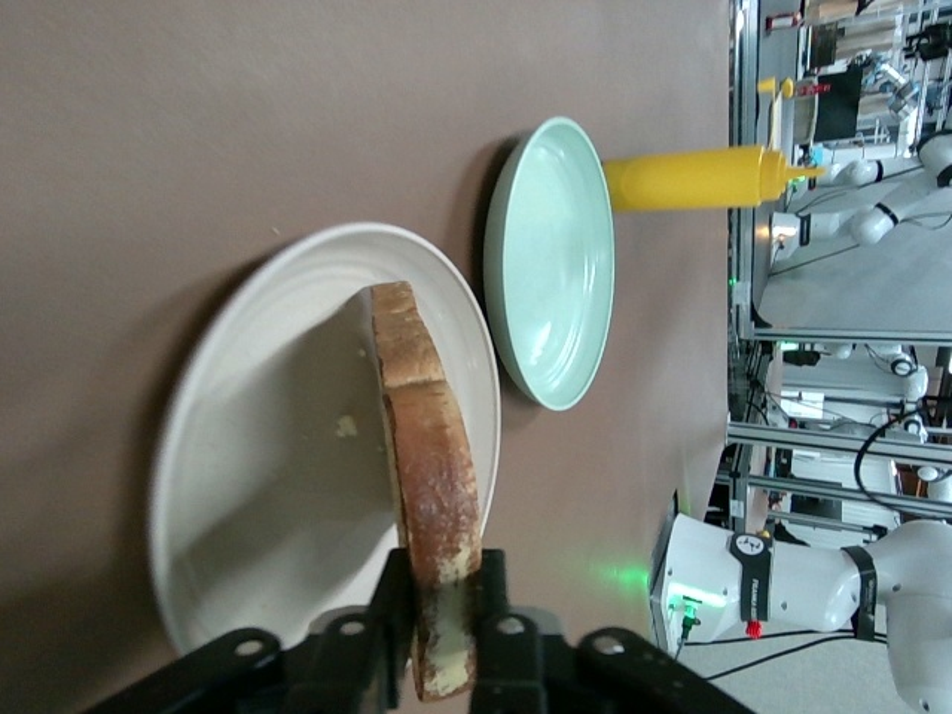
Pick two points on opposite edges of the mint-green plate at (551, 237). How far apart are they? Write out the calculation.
Real size ~ 19.7 cm
Opposite edges: (548, 121), (548, 406)
Size in pixels = 406 - 121 = 285 px
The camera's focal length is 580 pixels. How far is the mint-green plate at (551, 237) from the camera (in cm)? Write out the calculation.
Depth = focal length * real size / size in pixels = 580 * 19.7 / 285 = 40.1 cm
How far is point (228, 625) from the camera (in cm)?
20.0
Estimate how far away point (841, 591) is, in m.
0.790
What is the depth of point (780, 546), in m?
0.858
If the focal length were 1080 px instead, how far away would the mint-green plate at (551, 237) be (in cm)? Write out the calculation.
Depth = focal length * real size / size in pixels = 1080 * 19.7 / 285 = 74.7 cm
